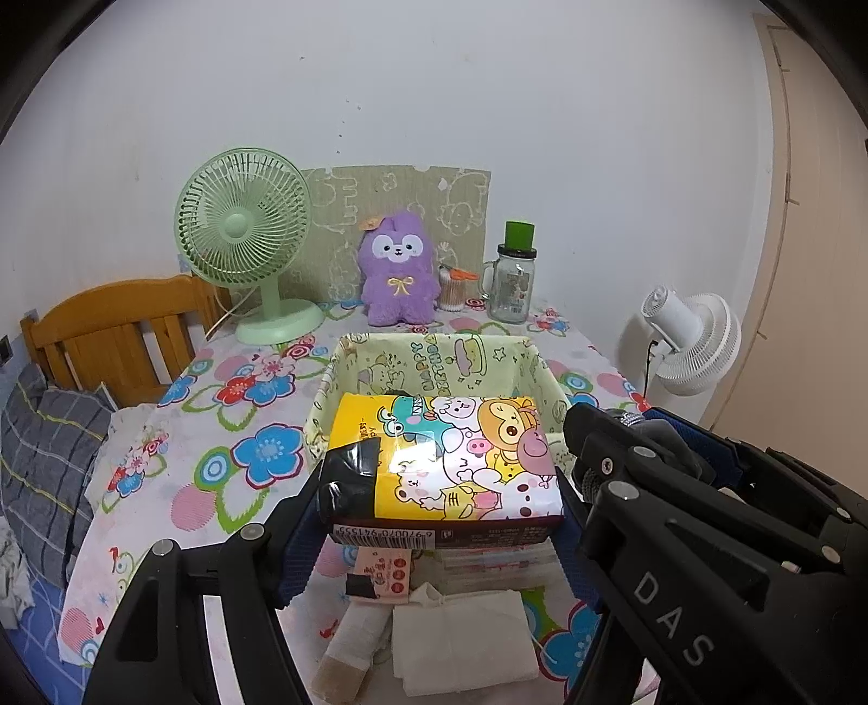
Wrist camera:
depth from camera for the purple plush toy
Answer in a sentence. The purple plush toy sits 54.8 cm from the camera.
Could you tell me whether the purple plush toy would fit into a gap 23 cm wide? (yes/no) Yes.
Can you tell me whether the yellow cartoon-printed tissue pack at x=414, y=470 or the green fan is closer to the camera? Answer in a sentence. Measured from the camera, the closer of the yellow cartoon-printed tissue pack at x=414, y=470 and the green fan is the yellow cartoon-printed tissue pack.
